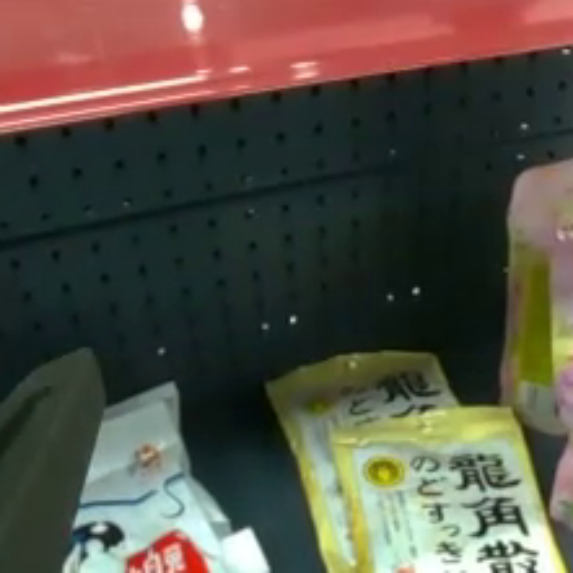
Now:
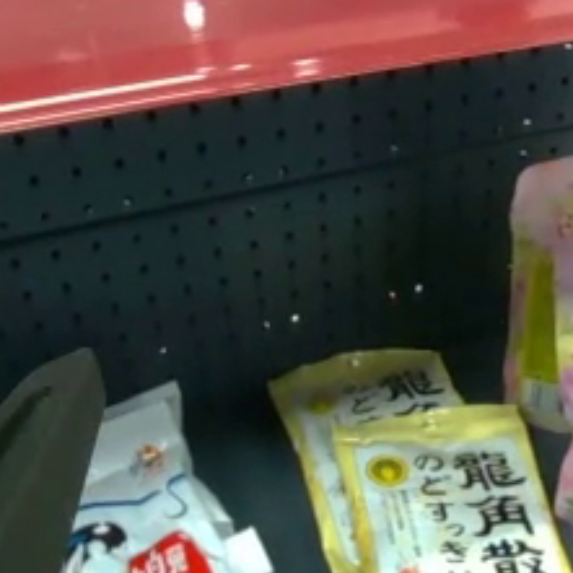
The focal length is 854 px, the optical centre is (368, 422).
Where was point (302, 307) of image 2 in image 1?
[299, 308]
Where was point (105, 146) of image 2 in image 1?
[105, 147]
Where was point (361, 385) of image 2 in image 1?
[358, 386]
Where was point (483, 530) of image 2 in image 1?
[479, 531]
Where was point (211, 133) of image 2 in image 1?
[211, 135]
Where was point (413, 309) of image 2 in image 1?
[410, 312]
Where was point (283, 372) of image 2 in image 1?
[281, 373]
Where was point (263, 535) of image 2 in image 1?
[260, 535]
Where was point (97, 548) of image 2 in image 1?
[94, 547]
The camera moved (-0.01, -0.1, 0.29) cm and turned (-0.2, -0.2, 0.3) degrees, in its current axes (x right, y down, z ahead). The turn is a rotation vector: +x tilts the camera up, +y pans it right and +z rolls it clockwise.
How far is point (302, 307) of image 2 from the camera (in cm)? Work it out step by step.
Match in image 1: (299, 308)
Lens distortion: small
With the camera's turn undone = (299, 308) rotated by (0.2, 0.2, -0.3) degrees = (301, 305)
Parallax in y = 305 − 307 = -2 px, too small to triangulate
Estimated depth ≈ 61.6 cm
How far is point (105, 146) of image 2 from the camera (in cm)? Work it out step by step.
Match in image 1: (105, 147)
Lens distortion: small
With the camera's turn undone = (105, 147) rotated by (0.2, 0.2, -0.3) degrees = (107, 145)
Parallax in x = 107 − 105 = 2 px, too small to triangulate
Estimated depth ≈ 50.1 cm
